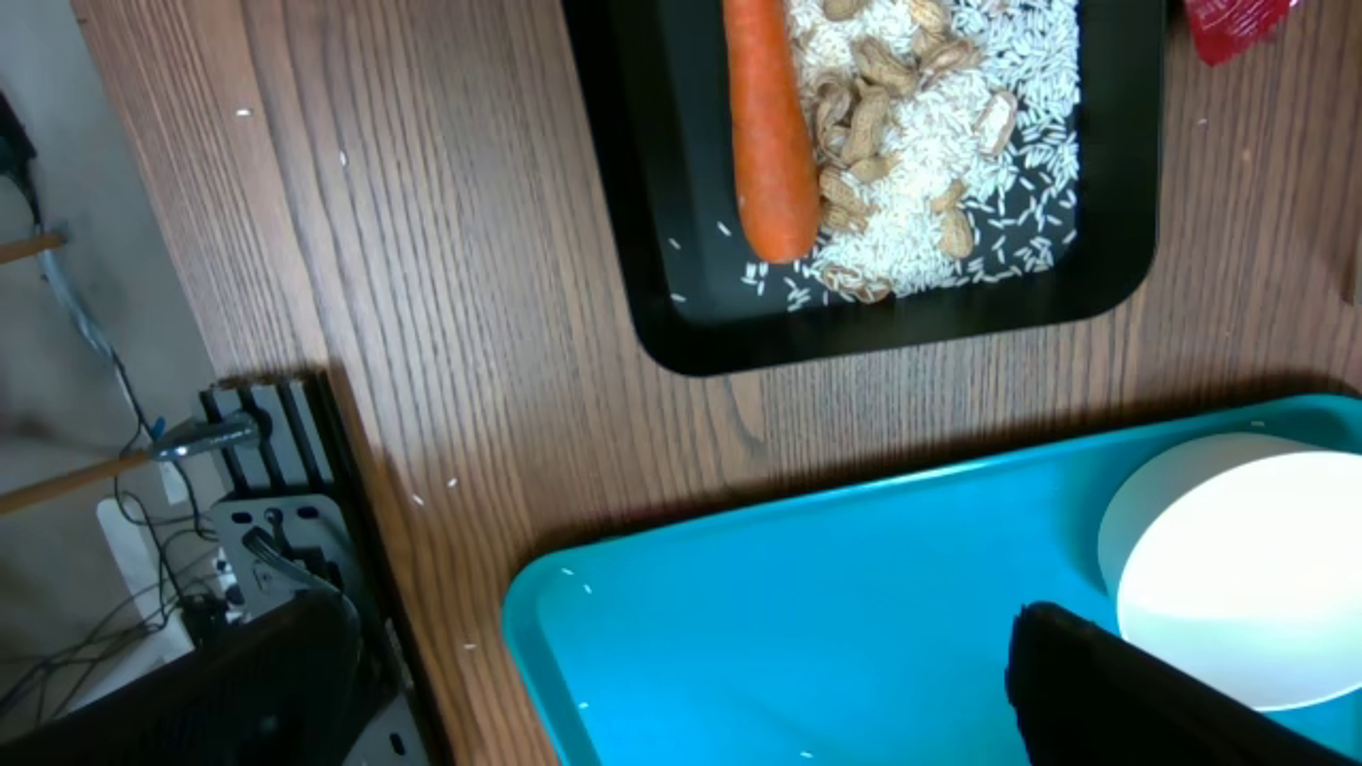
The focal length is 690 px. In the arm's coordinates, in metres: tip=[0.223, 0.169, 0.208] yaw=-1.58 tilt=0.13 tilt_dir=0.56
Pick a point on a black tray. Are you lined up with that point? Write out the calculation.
Black tray: at (650, 54)
Spot straight below the gripper: (717, 294)
Error right in the image ~ -0.028 m
Error up in the image ~ 0.094 m
Image right, in the arm's axes = (cos(yaw), sin(yaw)) = (cos(-1.58), sin(-1.58)) = (-0.009, -1.000)
Image up, in the arm's axes = (-sin(yaw), cos(yaw)) = (1.000, -0.009)
Move = error right * image right + error up * image up = -0.028 * (-0.009, -1.000) + 0.094 * (1.000, -0.009) = (0.094, 0.027) m
New position = tip + move = (0.223, 0.169) + (0.094, 0.027) = (0.317, 0.196) m
Length of the move = sqrt(0.094**2 + 0.027**2) = 0.098 m
Lined up (within 0.02 m)? 0.098 >= 0.02, so no
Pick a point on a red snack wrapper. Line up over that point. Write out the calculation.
Red snack wrapper: at (1222, 39)
Spot straight below the gripper: (717, 294)
Error right in the image ~ 0.162 m
Error up in the image ~ 0.095 m
Image right, in the arm's axes = (cos(yaw), sin(yaw)) = (cos(-1.58), sin(-1.58)) = (-0.009, -1.000)
Image up, in the arm's axes = (-sin(yaw), cos(yaw)) = (1.000, -0.009)
Move = error right * image right + error up * image up = 0.162 * (-0.009, -1.000) + 0.095 * (1.000, -0.009) = (0.094, -0.163) m
New position = tip + move = (0.223, 0.169) + (0.094, -0.163) = (0.317, 0.006) m
Length of the move = sqrt(0.094**2 + (-0.163)**2) = 0.188 m
Already lined up (within 0.02 m)? 0.188 >= 0.02, so no
